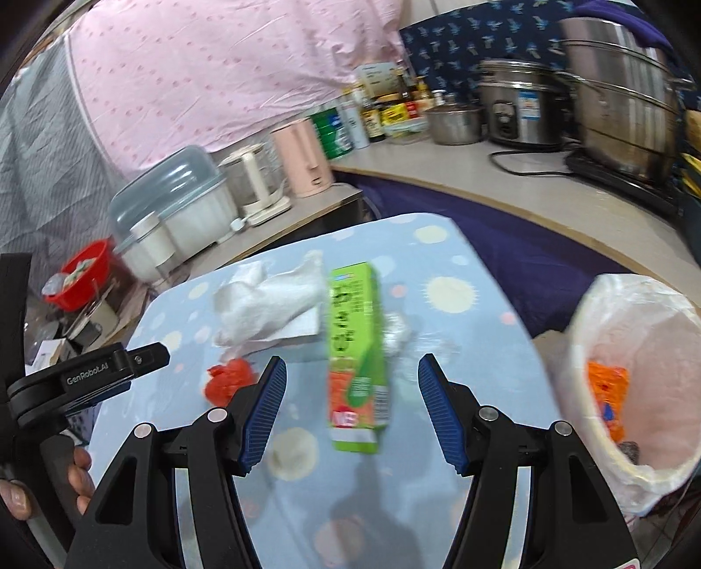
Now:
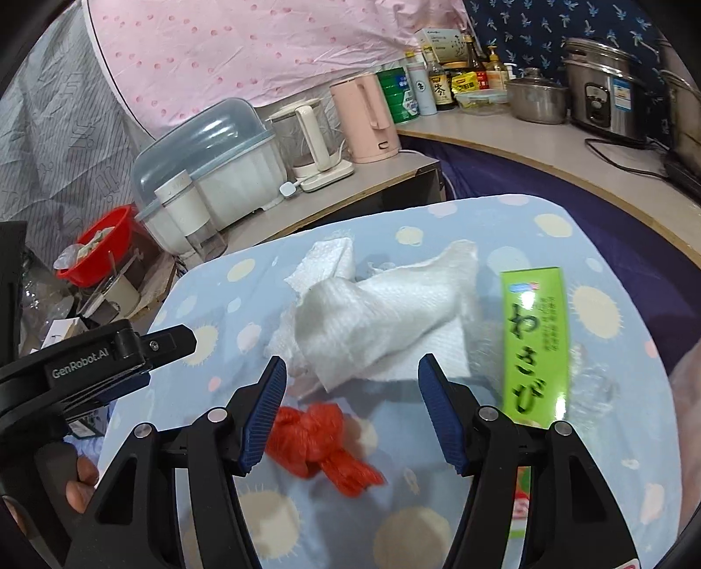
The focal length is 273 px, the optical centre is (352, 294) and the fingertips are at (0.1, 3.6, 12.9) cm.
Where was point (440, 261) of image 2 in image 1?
[304, 268]
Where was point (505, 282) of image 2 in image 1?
[334, 275]
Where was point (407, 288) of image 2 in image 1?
[283, 287]
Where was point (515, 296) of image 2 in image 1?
[338, 282]
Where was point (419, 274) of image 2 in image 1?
[293, 278]
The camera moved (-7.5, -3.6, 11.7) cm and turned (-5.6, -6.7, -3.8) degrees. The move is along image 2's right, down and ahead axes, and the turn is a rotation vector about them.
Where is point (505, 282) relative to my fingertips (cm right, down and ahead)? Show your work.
In image 1: (334, 275)
Lens distortion: too large to triangulate
Depth ≈ 14.0 cm
Right of the camera ≈ 8.9 cm
Down from the camera ≈ -0.7 cm
From the fingertips = (right, down, depth) - fingertips = (8.9, -0.7, 14.0) - (0.1, 3.6, 12.9) = (8.8, -4.3, 1.1) cm
Would closing now pinch that exact spot? no
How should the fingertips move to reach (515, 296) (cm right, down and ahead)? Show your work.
In image 1: (338, 282)
Lens distortion: too large to triangulate
Depth ≈ 13.5 cm
Right of the camera ≈ 9.2 cm
Down from the camera ≈ 0.1 cm
From the fingertips = (right, down, depth) - fingertips = (9.2, 0.1, 13.5) - (0.1, 3.6, 12.9) = (9.1, -3.5, 0.6) cm
Would closing now pinch that exact spot? no
